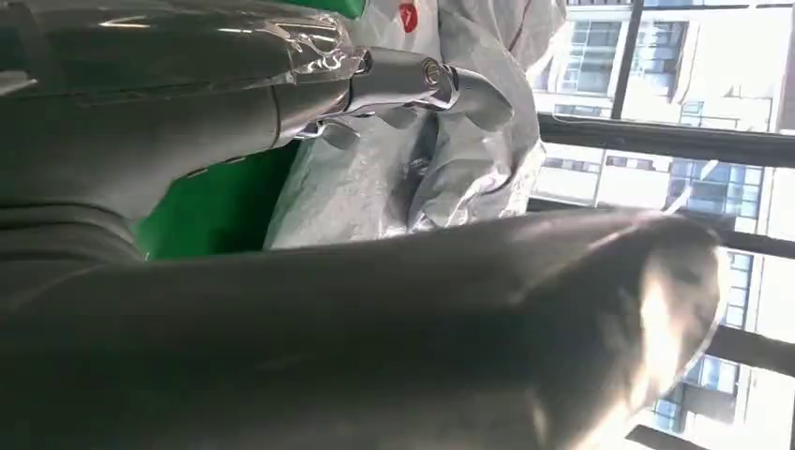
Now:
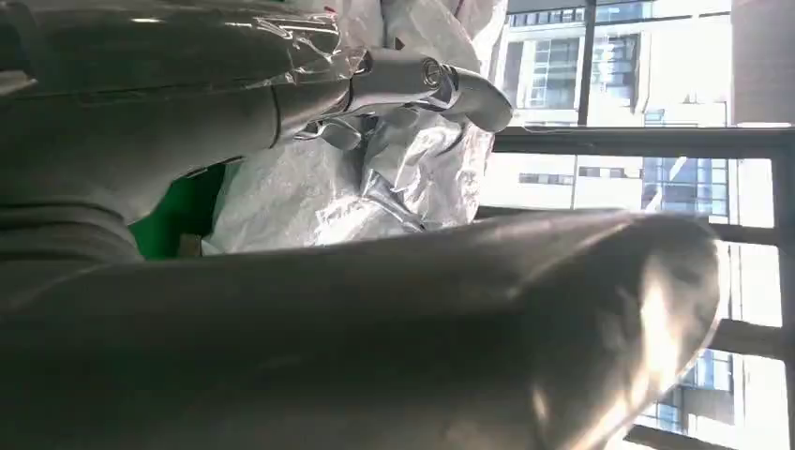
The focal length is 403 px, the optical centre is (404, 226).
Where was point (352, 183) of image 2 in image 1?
[399, 217]
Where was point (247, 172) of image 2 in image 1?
[302, 207]
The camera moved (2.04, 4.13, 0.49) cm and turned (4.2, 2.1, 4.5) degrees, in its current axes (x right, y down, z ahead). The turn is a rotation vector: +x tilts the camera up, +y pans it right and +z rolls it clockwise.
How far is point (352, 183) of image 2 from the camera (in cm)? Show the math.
Match in image 1: (399, 217)
Lens distortion: small
Without the rotation = (399, 217) rotated by (-4.2, -2.1, -4.5) degrees = (385, 248)
Shift in y = 248 - 183 = 65 px
Pixels from centre = 248 - 226 = 22 px
Depth = (focal length · move down - pixels from centre · move ahead) / shift = (403 · 4.13 - 22 · 0.49) / 65 = (1664.39 - 10.78) / 65 = 1653.61 / 65 = 25.4 cm
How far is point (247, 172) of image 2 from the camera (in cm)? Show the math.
Match in image 1: (302, 207)
Lens distortion: small
Without the rotation = (302, 207) rotated by (-4.2, -2.1, -4.5) degrees = (286, 245)
Shift in y = 245 - 172 = 73 px
Pixels from centre = 245 - 226 = 19 px
Depth = (focal length · move down - pixels from centre · move ahead) / shift = (403 · 4.13 - 19 · 0.49) / 73 = (1664.39 - 9.31) / 73 = 1655.08 / 73 = 22.7 cm
